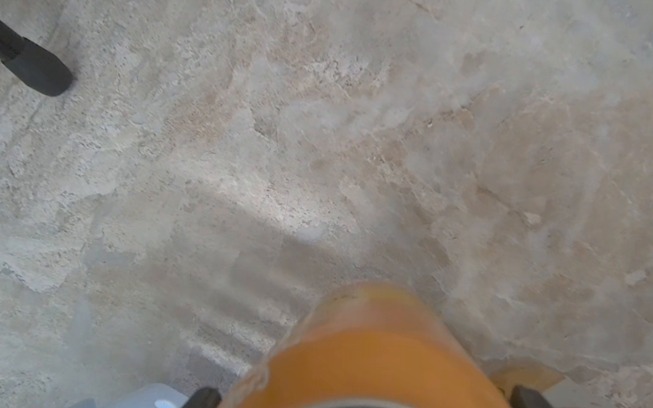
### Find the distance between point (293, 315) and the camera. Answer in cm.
approx. 21cm

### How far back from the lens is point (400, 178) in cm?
approx. 21cm

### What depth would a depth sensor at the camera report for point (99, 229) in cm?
approx. 22cm

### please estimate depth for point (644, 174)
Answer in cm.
approx. 20cm

